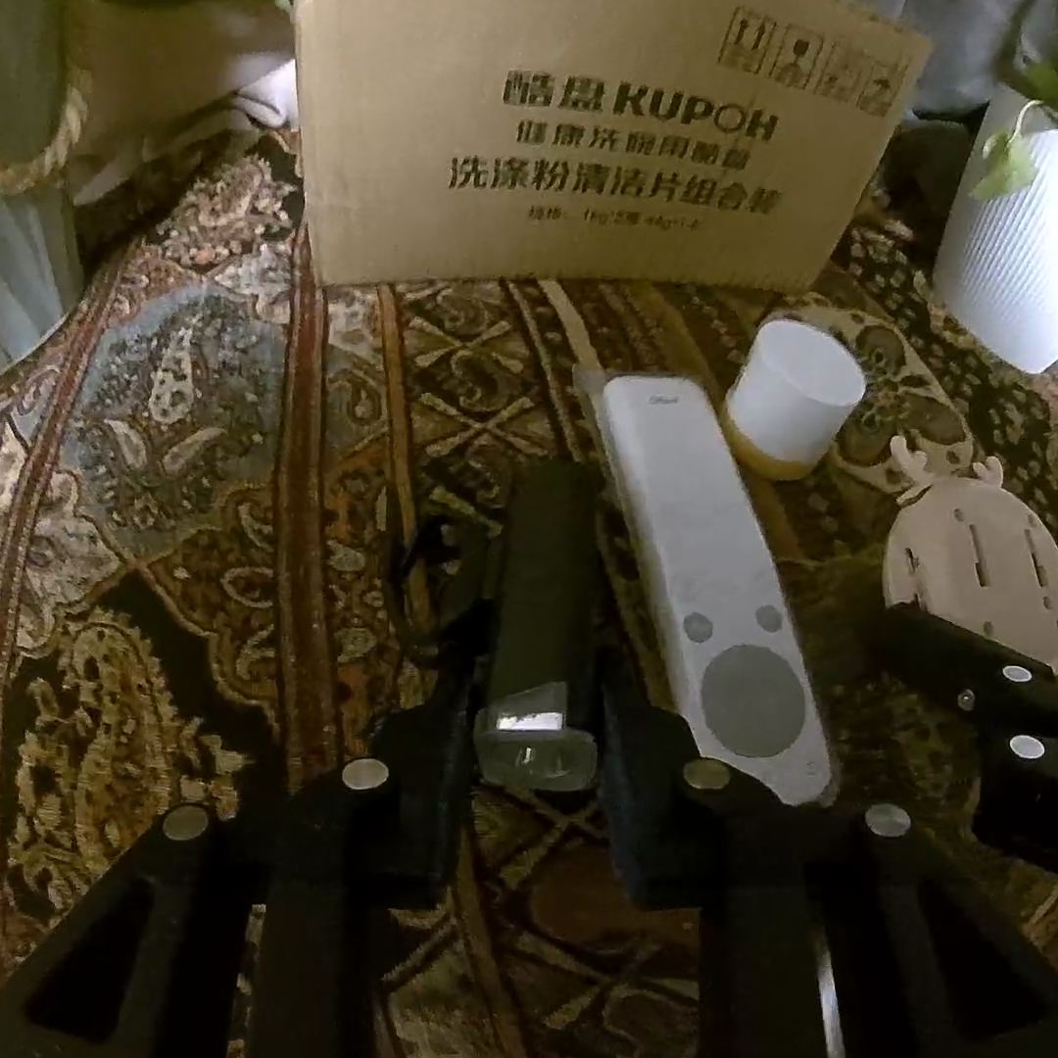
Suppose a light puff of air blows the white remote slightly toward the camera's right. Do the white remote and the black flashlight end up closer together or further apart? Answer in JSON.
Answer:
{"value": "further apart"}
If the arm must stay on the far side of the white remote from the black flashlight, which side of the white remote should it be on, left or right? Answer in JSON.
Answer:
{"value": "right"}
